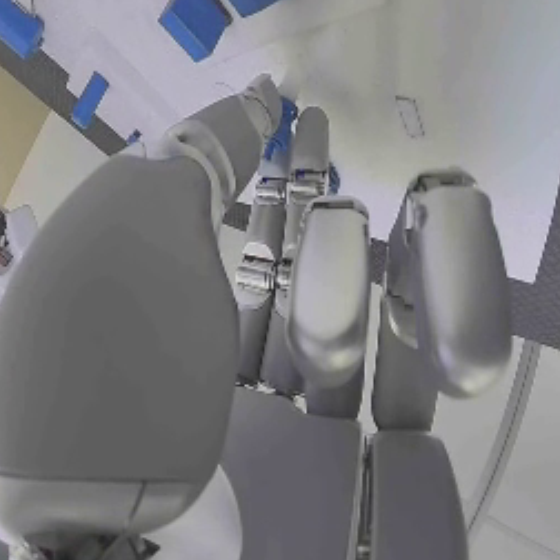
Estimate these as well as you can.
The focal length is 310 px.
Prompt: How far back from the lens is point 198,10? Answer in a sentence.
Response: It's roughly 8.6 cm from the lens.

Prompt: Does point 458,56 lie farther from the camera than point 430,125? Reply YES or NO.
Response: NO

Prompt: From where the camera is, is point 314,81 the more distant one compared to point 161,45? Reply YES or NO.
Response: NO

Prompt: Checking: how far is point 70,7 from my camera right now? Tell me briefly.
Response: Estimated at 13.6 cm.

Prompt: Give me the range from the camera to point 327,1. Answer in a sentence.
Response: It's roughly 7.8 cm from the lens.

